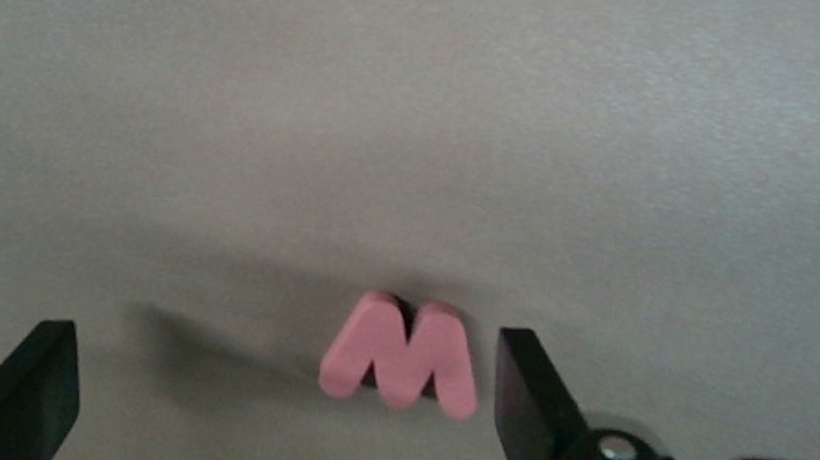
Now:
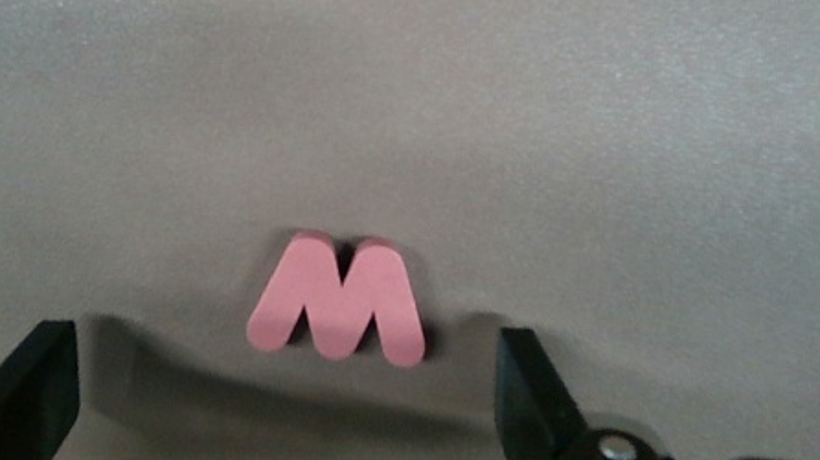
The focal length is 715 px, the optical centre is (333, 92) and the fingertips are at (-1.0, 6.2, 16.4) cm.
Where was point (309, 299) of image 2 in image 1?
[377, 354]
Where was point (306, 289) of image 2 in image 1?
[374, 346]
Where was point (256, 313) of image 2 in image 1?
[328, 363]
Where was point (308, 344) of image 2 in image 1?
[373, 391]
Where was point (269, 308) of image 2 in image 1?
[340, 360]
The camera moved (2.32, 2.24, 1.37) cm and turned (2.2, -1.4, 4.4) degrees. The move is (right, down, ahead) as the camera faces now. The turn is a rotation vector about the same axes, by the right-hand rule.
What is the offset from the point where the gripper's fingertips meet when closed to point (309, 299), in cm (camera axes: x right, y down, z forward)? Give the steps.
In image 1: (377, 354)
Lens distortion: small
Without the rotation = (377, 354) rotated by (-2.2, 1.4, -4.4) degrees = (417, 381)
Disparity in x = 417 - 309 = 108 px
Pixels from centre = 417 - 333 = 84 px
Depth = (focal length · move right - pixels from centre · move ahead) / disparity = (715 · 2.32 - 84 · 1.37) / 108 = (1658.8 - 115.08) / 108 = 1543.72 / 108 = 14.3 cm
Right of the camera = (x - centre x) · depth / focal length = (309 - 333) · 14.3 / 715 = -0.5 cm
Down from the camera = (y - centre y) · depth / focal length = (299 - 92) · 14.3 / 715 = 4.1 cm
From the fingertips = (right, down, depth) - fingertips = (-0.5, 4.1, 14.3) - (-1.0, 6.2, 16.4) = (0.5, -2.1, -2.1) cm
Between the fingers? no
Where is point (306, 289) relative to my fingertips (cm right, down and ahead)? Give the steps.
In image 1: (374, 346)
Lens distortion: small
Without the rotation = (374, 346) rotated by (-2.2, 1.4, -4.4) degrees = (413, 373)
Disparity in x = 413 - 306 = 107 px
Pixels from centre = 413 - 333 = 80 px
Depth = (focal length · move right - pixels from centre · move ahead) / disparity = (715 · 2.32 - 80 · 1.37) / 107 = (1658.8 - 109.6) / 107 = 1549.2 / 107 = 14.5 cm
Right of the camera = (x - centre x) · depth / focal length = (306 - 333) · 14.5 / 715 = -0.5 cm
Down from the camera = (y - centre y) · depth / focal length = (289 - 92) · 14.5 / 715 = 4.0 cm
From the fingertips = (right, down, depth) - fingertips = (-0.5, 4.0, 14.5) - (-1.0, 6.2, 16.4) = (0.5, -2.2, -1.9) cm
Between the fingers? no
